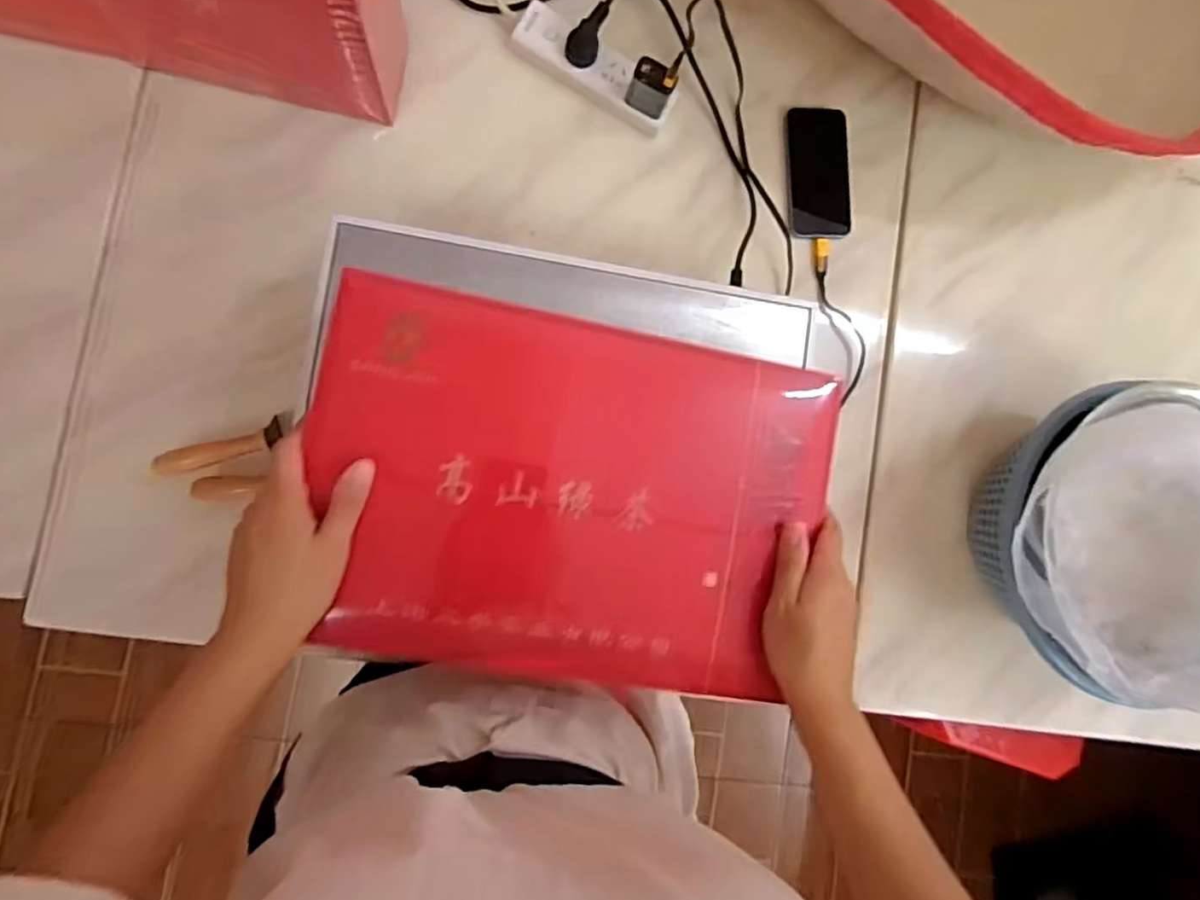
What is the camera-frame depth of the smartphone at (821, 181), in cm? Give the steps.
Edge pixels: (814, 107), (821, 239)
Real size across the view: about 14.7 cm
Apparent size = sqrt((821 - 814)^2 + (239 - 107)^2) = 132 px
Focal length: about 660 px
Distance = focal length * real size / apparent size = 660 * 14.7 / 132 = 73.5 cm
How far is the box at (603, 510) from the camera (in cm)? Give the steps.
Edge pixels: (308, 401), (821, 517)
Real size across the view: about 35.6 cm
Apparent size = sqrt((821 - 308)^2 + (517 - 401)^2) = 526 px
Distance = focal length * real size / apparent size = 660 * 35.6 / 526 = 44.7 cm
